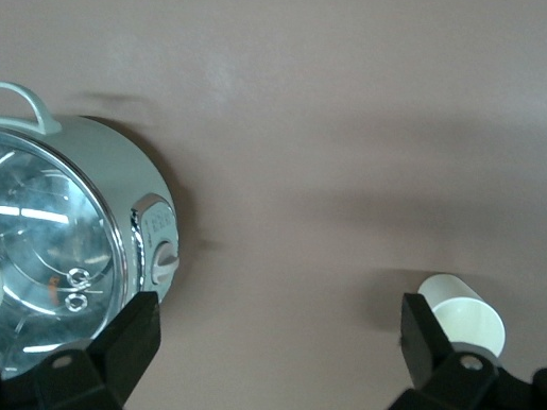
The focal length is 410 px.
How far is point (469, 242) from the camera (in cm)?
45.9
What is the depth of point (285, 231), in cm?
46.9
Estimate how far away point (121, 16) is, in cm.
44.7
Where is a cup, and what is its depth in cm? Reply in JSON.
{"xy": [468, 320], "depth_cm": 38.4}
